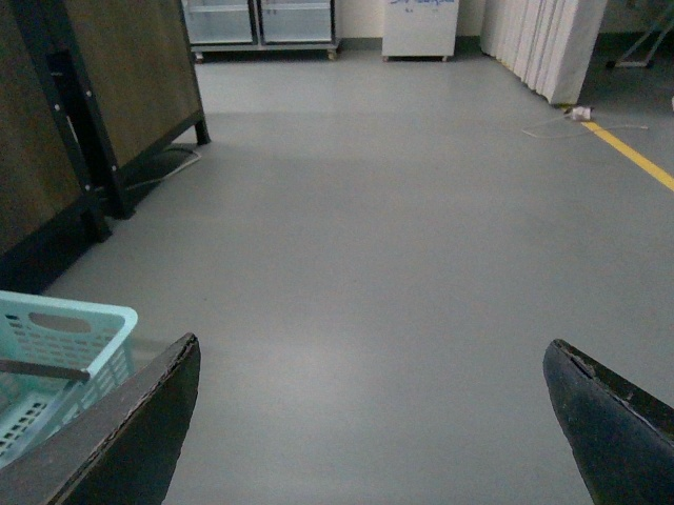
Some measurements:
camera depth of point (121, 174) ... 1.205 m.
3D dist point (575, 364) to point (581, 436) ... 0.014 m.
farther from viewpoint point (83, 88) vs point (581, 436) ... Point (83, 88).
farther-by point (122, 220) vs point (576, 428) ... 1.183 m.
